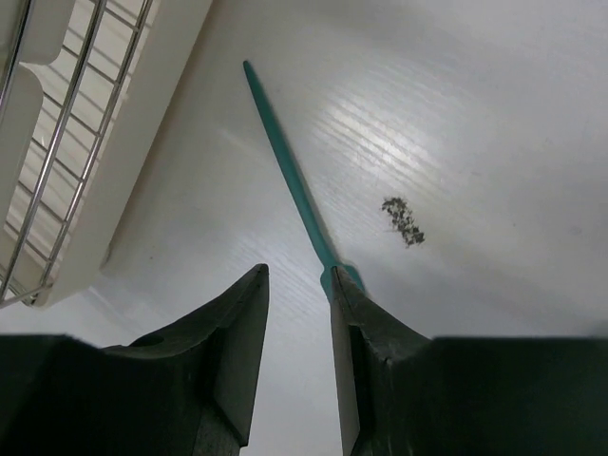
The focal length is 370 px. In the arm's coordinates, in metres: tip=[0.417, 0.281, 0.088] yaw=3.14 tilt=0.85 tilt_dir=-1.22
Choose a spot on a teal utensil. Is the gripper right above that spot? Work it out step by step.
Teal utensil: pixel (321, 244)
Spot straight below the gripper: (347, 249)
Offset right in the image ≈ -0.015 m
Offset up in the image ≈ 0.002 m
Image right, in the arm's axes = (cos(yaw), sin(yaw)) = (cos(3.14), sin(3.14)) = (-1.000, 0.002)
Image up, in the arm's axes = (-sin(yaw), cos(yaw)) = (-0.002, -1.000)
Move = offset right · image right + offset up · image up = -0.015 · (-1.000, 0.002) + 0.002 · (-0.002, -1.000) = (0.015, -0.002) m
Goal = tip + move = (0.417, 0.281) + (0.015, -0.002) = (0.432, 0.279) m
Distance to move = √(0.015² + (-0.002)²) = 0.015 m
Lined up (within 0.02 m)? 0.015 < 0.02, so yes
